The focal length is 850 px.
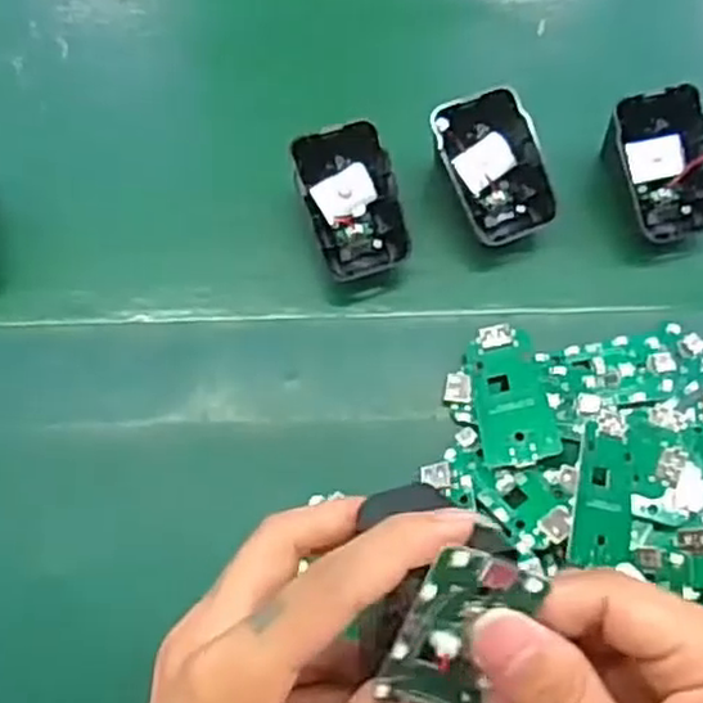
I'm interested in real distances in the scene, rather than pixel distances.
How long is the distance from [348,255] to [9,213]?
6.83 inches

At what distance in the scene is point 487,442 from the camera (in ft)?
1.201

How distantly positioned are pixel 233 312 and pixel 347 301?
57mm

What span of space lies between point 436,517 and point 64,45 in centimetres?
35.8

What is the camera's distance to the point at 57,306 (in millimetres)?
412

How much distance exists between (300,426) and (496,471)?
87 mm

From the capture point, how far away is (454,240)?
430 mm

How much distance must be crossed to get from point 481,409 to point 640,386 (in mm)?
72

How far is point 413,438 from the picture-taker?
0.373 meters

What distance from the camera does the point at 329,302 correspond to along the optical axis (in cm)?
42.1

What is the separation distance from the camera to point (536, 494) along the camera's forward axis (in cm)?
35.3

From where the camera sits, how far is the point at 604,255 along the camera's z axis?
43.3 cm

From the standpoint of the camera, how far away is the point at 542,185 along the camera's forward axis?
1.329 feet

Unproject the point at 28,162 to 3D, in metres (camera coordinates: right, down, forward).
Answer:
(-0.168, -0.097, 0.439)

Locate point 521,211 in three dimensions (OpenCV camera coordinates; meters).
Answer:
(0.079, -0.065, 0.412)

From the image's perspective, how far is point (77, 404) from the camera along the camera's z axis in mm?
408

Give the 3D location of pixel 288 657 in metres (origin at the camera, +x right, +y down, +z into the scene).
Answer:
(-0.017, 0.082, 0.222)
